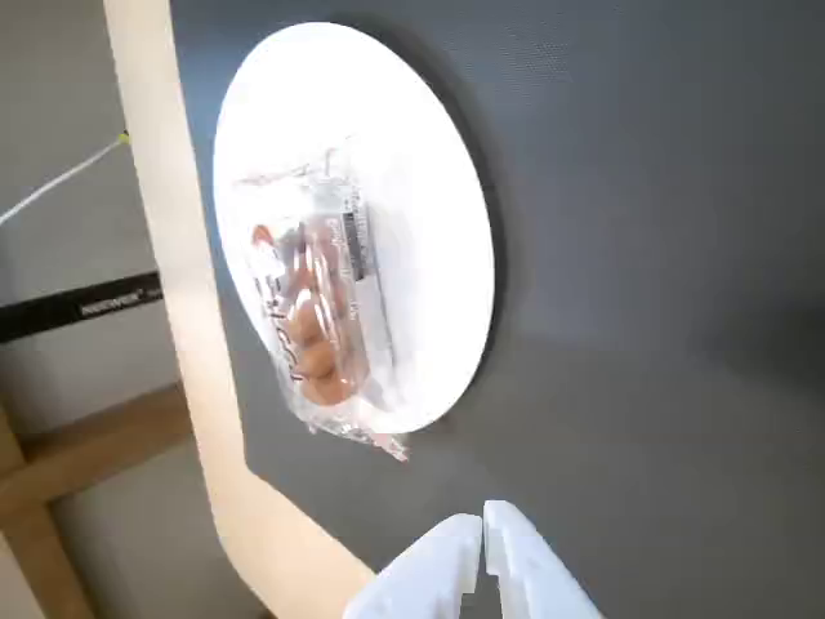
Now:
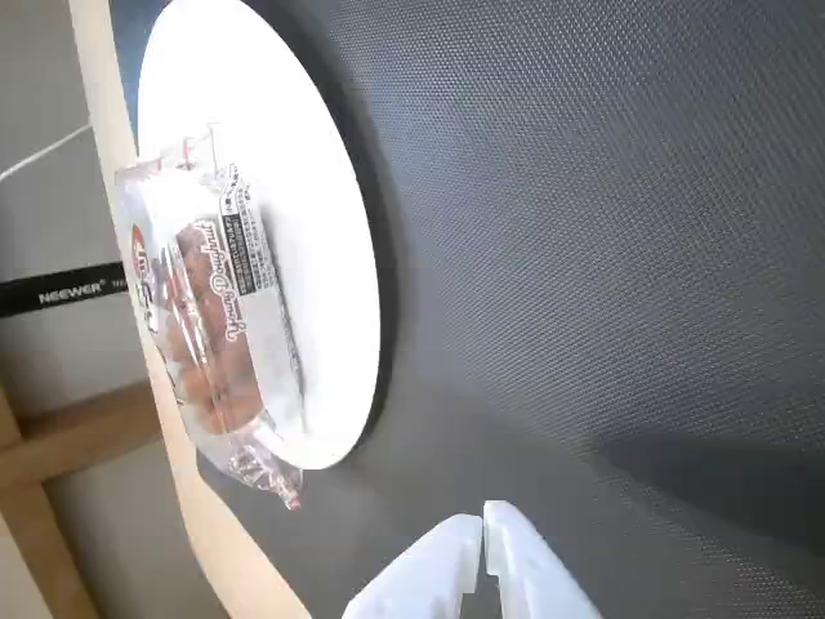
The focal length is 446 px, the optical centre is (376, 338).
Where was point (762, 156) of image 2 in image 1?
out of view
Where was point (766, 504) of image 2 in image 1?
out of view
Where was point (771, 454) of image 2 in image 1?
out of view
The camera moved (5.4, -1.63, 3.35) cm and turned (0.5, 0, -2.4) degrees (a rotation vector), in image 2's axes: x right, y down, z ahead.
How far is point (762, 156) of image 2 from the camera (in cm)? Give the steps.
Match in image 1: out of view, so can't triangulate
Depth ≈ 7.6 cm
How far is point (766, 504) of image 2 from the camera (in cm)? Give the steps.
Match in image 1: out of view, so can't triangulate
Depth ≈ 9.2 cm
